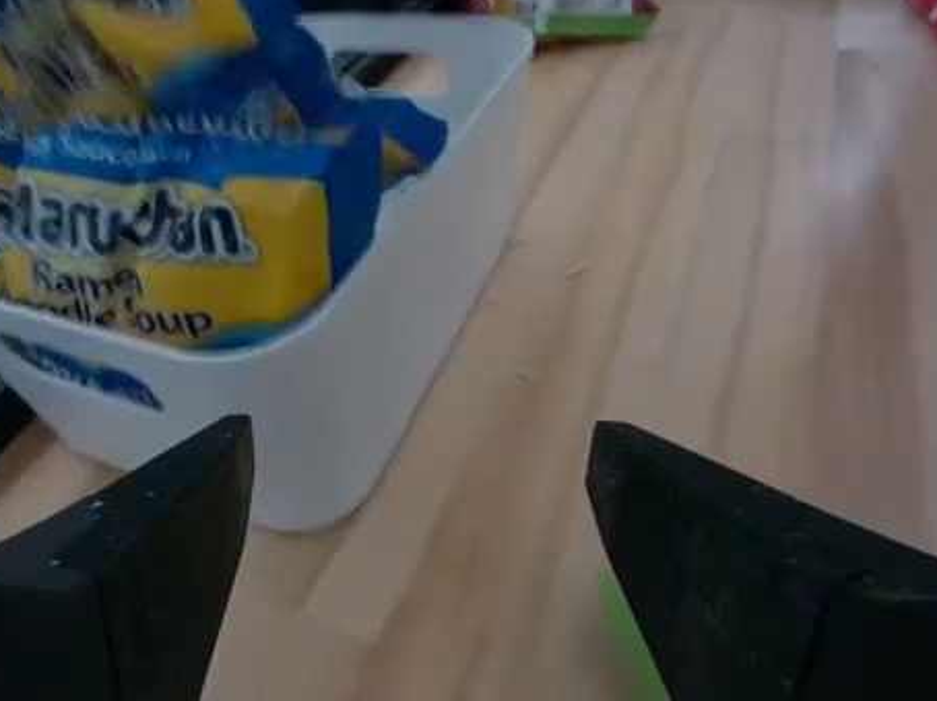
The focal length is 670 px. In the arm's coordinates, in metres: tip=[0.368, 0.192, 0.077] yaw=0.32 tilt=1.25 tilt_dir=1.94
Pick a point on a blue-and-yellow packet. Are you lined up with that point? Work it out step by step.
Blue-and-yellow packet: pixel (141, 248)
Going straight down, the gripper lands at: (466, 680)
Offset right in the picture: about -0.060 m
Offset up in the picture: about 0.055 m
Picture right, in the arm's axes = (cos(yaw), sin(yaw)) = (cos(0.32), sin(0.32)) = (0.949, 0.315)
Picture up, in the arm's axes = (-sin(yaw), cos(yaw)) = (-0.315, 0.949)
Move = offset right * picture right + offset up * picture up = -0.060 * (0.949, 0.315) + 0.055 * (-0.315, 0.949) = (-0.074, 0.033) m
Goal = tip + move = (0.368, 0.192) + (-0.074, 0.033) = (0.294, 0.225) m
Distance to move = sqrt((-0.074)^2 + 0.033^2) = 0.081 m
Lined up (within 0.02 m)? 0.081 >= 0.02, so no
